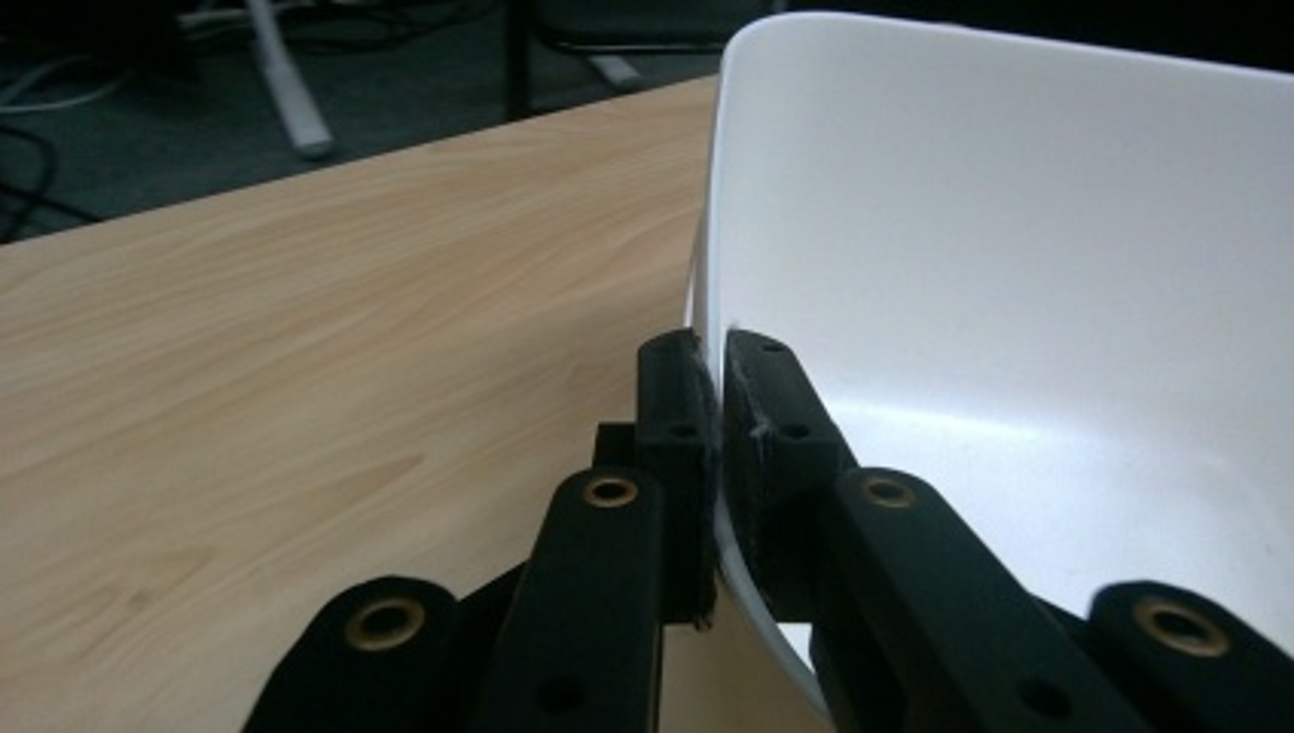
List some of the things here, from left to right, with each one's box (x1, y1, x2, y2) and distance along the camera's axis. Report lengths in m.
1. white metal table leg: [247, 0, 333, 159], 1.352 m
2. white metal table leg: [586, 55, 644, 92], 1.636 m

